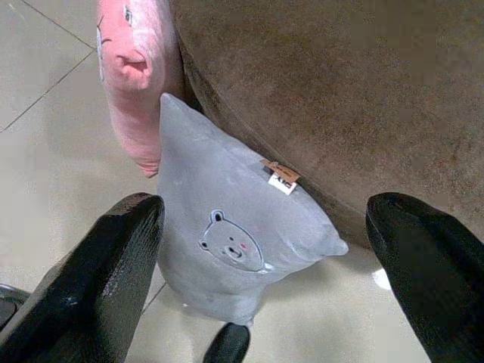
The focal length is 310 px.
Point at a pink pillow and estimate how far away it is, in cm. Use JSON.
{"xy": [138, 52], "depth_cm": 40.5}
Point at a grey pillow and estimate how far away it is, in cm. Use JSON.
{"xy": [237, 234], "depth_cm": 33.7}
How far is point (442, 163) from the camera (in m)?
0.318
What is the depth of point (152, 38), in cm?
42.4
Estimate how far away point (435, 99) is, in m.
0.330
